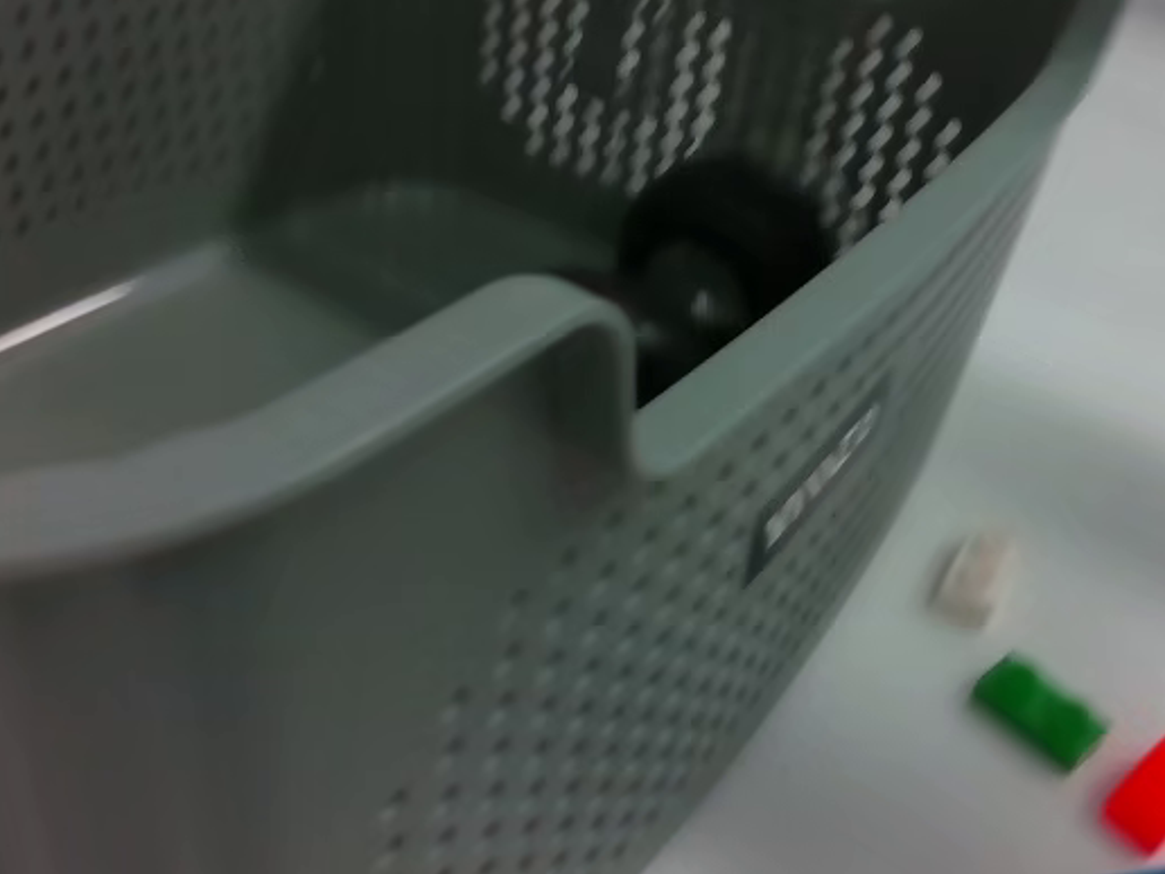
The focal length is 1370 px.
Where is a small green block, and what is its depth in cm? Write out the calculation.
Pixel: (1014, 694)
Edge pixels: (1020, 736), (1056, 687)
Size in the image = √((1056 - 1020)² + (736 - 687)²) = 61 px
Real size ≈ 1.6 cm
Depth = focal length × real size / size in the image = 1370 × 1.6 / 61 = 35.9 cm
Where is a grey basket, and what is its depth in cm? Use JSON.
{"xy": [378, 631], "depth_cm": 14.9}
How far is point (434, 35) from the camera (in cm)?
46.7
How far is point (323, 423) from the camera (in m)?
0.117
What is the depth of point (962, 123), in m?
0.398
